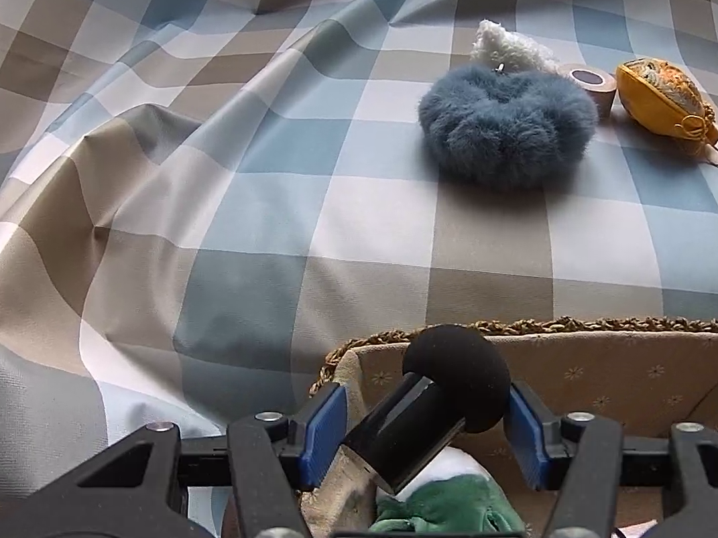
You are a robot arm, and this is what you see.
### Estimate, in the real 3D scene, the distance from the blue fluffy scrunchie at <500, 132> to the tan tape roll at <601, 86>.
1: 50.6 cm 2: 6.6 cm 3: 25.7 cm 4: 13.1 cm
4

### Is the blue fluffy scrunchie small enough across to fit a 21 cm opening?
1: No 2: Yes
2

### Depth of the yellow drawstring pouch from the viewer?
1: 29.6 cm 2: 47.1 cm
1

